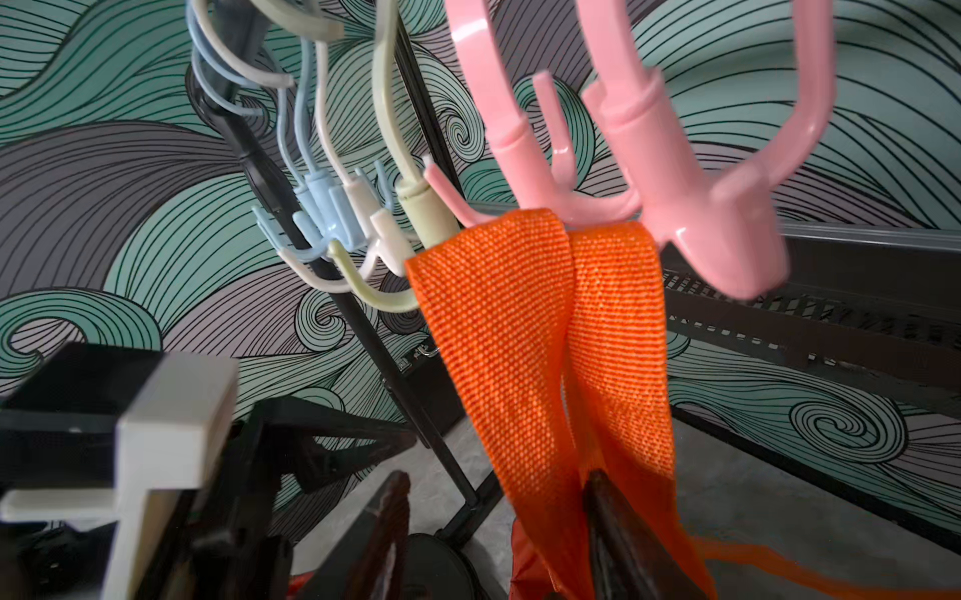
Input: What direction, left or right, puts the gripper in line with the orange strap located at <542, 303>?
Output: right
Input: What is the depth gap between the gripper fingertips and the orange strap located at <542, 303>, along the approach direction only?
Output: 10 mm
